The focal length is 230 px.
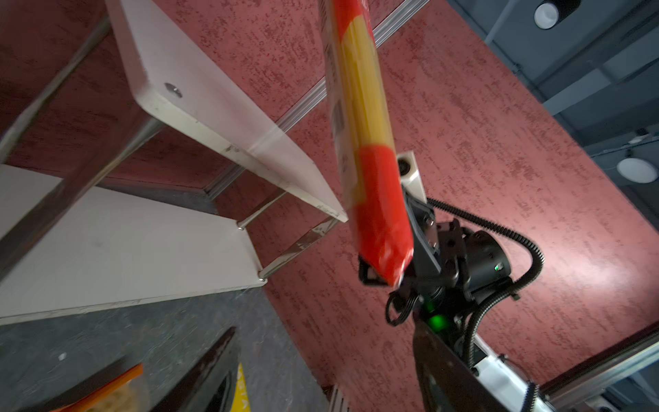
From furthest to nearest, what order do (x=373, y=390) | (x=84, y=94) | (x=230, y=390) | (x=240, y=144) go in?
(x=373, y=390) > (x=84, y=94) > (x=240, y=144) > (x=230, y=390)

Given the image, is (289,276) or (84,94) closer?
(84,94)

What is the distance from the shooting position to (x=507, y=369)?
0.934 feet

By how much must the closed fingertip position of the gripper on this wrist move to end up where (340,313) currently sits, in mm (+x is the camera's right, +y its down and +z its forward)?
(44, 272, 640)

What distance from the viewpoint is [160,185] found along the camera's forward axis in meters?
0.633

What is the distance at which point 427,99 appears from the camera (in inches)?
27.32

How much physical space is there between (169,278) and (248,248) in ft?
0.872

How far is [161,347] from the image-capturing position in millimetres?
393

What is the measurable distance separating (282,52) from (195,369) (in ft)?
1.982

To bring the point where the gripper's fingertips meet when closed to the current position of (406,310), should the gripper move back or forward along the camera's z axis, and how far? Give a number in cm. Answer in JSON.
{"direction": "forward", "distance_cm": 15.6}

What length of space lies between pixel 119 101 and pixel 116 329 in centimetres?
35.4

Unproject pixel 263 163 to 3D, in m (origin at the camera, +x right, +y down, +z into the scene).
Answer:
(-0.072, -0.043, 0.260)

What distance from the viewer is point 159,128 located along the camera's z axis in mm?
175

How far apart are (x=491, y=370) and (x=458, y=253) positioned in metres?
0.168

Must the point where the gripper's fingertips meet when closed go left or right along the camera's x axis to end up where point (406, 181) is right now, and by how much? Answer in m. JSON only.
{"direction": "right", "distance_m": 0.092}

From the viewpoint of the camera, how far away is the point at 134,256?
376 millimetres

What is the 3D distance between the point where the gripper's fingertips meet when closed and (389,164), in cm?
9.2

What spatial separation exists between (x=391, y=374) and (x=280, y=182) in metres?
0.691

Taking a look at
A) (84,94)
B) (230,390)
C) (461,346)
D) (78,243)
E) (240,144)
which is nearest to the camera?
(230,390)

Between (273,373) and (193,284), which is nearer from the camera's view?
(193,284)

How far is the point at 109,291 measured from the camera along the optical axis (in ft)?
1.045

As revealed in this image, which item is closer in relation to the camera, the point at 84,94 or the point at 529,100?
the point at 84,94

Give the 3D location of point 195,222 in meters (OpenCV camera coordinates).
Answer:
(-0.309, 0.040, 0.544)

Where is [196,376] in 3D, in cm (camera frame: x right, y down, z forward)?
(-3.9, 4.8, 6.8)

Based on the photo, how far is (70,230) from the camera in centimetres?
32.3

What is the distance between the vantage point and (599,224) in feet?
1.969

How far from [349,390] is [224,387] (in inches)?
31.93
